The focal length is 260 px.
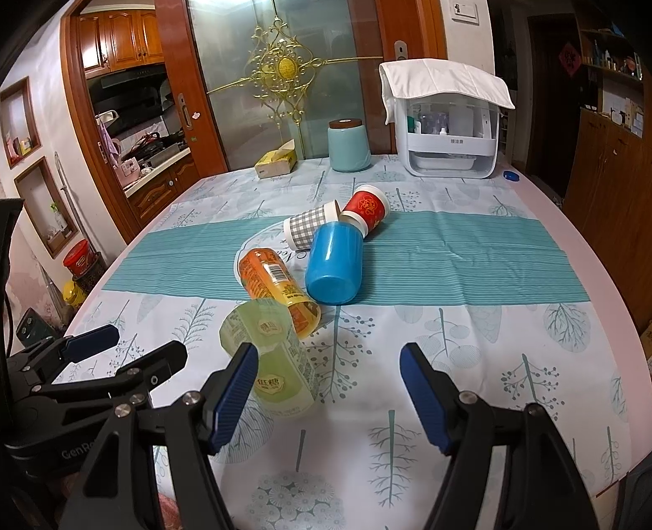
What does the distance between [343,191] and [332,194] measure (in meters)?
0.03

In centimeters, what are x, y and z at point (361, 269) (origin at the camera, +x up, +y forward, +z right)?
(-0.6, 30.9, 4.3)

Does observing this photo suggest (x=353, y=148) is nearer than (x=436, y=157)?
No

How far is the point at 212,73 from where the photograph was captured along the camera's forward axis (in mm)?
633

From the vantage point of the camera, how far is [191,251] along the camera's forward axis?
475 millimetres

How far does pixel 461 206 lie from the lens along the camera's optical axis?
454 millimetres

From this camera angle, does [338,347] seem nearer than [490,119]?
Yes

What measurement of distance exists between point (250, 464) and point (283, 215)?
444 millimetres

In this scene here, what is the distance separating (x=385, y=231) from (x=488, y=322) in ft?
0.75

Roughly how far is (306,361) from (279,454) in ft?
0.33

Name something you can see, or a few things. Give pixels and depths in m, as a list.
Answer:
- orange cup [278, 288]: 0.270 m
- green cup [274, 359]: 0.162 m

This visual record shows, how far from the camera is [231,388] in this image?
8.2 centimetres

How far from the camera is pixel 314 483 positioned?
16.2 centimetres

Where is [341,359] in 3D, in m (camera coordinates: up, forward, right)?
(-0.100, 0.260, 0.016)

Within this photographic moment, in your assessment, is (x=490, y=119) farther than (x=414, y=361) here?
Yes

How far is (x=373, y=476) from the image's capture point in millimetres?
161

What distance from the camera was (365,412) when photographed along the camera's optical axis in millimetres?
210

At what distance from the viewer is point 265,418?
0.21 m
